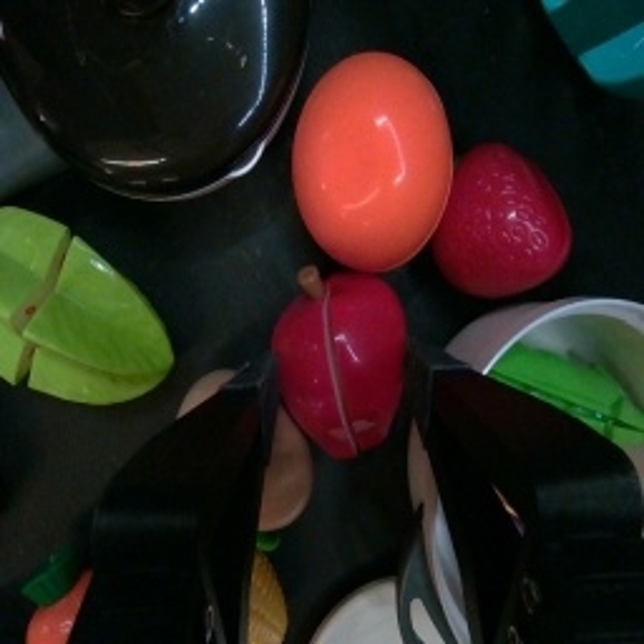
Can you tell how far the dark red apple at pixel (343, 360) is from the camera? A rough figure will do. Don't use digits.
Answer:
One hundred forty-one millimetres
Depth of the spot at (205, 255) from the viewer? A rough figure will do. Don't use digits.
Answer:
One hundred eighty-one millimetres
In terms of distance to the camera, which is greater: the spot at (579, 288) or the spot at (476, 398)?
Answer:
The spot at (579, 288)
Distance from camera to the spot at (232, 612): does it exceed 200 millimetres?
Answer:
No
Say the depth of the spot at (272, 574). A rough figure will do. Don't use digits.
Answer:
One hundred eighty-six millimetres
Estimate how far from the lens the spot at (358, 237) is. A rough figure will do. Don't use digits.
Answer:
One hundred forty-two millimetres
